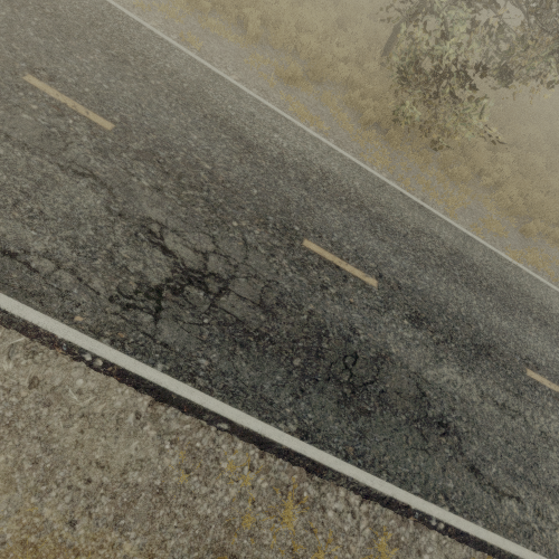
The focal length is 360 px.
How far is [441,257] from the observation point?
906 centimetres

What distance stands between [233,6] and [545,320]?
40.3 feet

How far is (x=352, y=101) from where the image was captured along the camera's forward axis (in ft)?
36.9

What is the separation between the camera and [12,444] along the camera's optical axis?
3844 millimetres

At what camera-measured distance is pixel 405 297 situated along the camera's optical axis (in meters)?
7.71

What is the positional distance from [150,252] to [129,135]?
8.09ft

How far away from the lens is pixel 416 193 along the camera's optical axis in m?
10.5

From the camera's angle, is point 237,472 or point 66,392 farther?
point 237,472

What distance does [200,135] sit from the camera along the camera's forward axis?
7.40 meters

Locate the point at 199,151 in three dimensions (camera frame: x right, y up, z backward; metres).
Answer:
(-1.61, 2.50, -7.16)

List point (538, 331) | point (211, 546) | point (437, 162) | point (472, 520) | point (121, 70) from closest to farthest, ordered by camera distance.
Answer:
point (211, 546), point (472, 520), point (121, 70), point (538, 331), point (437, 162)

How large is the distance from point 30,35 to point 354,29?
10489mm

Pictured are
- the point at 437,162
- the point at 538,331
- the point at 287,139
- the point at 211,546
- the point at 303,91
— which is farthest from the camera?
the point at 437,162

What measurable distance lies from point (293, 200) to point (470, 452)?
19.1 ft

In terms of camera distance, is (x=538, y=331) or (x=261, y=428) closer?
(x=261, y=428)

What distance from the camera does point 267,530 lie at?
15.2 ft

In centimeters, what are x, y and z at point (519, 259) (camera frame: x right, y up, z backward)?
(679, 51, -1089)

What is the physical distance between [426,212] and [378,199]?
1.62m

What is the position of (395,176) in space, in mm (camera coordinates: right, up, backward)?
(3151, 2822, -10463)

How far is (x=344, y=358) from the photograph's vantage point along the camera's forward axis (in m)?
6.30

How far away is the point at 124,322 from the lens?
4949 millimetres

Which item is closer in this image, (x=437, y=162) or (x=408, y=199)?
(x=408, y=199)

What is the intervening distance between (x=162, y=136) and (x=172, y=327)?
153 inches
